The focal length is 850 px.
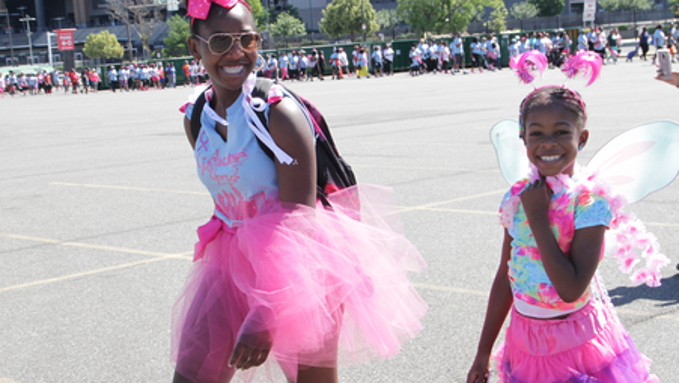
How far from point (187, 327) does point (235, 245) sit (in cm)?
33

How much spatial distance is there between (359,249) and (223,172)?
533 millimetres

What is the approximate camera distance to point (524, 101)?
2700 mm

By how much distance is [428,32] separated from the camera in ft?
247

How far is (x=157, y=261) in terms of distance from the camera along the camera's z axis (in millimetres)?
7149

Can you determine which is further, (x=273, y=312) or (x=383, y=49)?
(x=383, y=49)

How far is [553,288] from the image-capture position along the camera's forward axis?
103 inches

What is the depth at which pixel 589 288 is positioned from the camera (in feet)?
8.95

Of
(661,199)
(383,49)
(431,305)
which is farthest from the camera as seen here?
(383,49)

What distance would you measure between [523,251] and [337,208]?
24.3 inches

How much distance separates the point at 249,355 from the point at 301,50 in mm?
46708

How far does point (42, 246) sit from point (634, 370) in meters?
6.50

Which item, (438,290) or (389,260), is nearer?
(389,260)

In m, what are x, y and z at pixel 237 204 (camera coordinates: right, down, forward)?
(-0.35, 0.04, 2.90)

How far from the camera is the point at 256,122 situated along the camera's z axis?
2.80 metres

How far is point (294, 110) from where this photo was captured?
2.78 m

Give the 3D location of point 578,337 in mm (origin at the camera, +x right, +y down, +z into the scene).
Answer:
(714, 434, 2609)

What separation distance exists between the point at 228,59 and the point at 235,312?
85 centimetres

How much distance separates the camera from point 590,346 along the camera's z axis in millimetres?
2604

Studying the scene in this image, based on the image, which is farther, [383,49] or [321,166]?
[383,49]

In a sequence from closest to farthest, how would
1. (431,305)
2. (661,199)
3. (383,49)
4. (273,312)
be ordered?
(273,312) < (431,305) < (661,199) < (383,49)

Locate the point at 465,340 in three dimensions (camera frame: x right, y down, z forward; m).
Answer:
(0.72, 0.85, 4.95)

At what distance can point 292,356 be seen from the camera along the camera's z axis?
2693 millimetres
